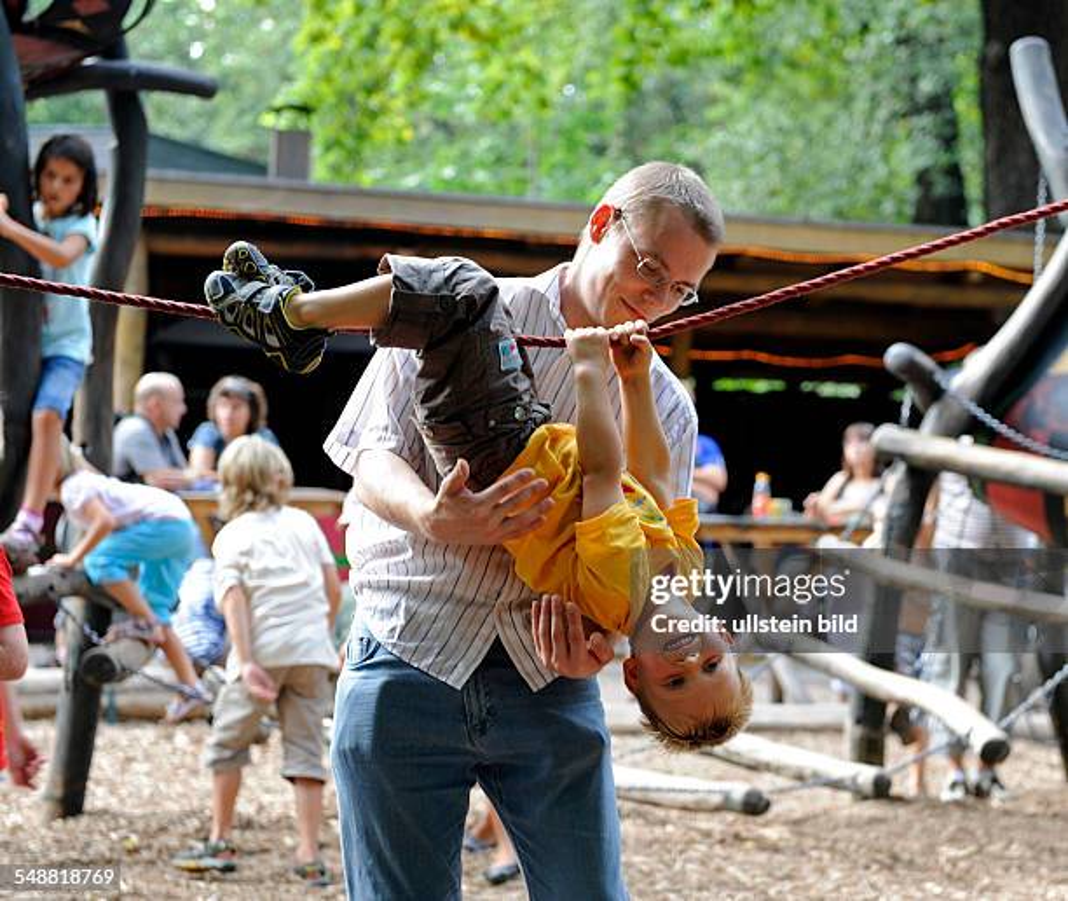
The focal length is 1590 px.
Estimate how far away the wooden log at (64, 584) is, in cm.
584.8
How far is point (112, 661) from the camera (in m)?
5.762
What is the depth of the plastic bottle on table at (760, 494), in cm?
1199.2
